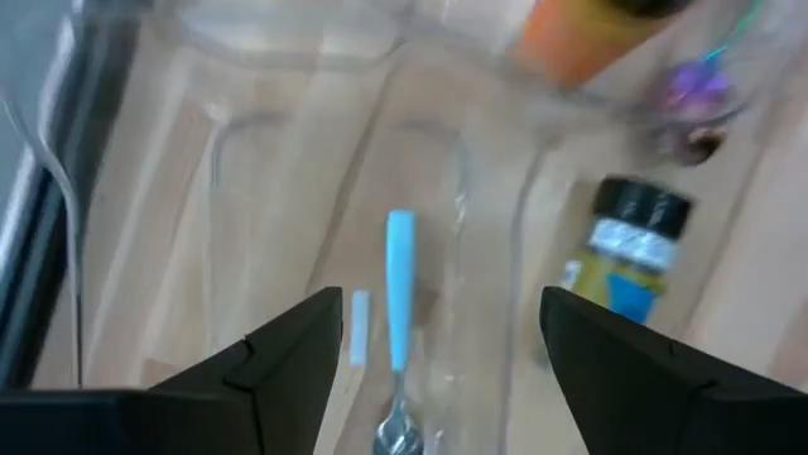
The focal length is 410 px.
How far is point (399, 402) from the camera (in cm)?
24.1
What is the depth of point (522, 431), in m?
0.242
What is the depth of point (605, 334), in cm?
7.8
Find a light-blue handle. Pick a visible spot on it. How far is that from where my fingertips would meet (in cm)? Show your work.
Where the fingertips would meet: pixel (445, 303), depth ≈ 11.0 cm
Light-blue handle: pixel (402, 216), depth ≈ 22.7 cm
Forward = object depth - fingertip depth = 22.7 - 11.0 = 11.7 cm
Right of the fingertips ≈ -1.3 cm
Down from the fingertips ≈ -2.7 cm
Straight-line distance = √(forward² + right² + down²) = √(11.7² + (-1.3)² + (-2.7)²) = 12.1 cm
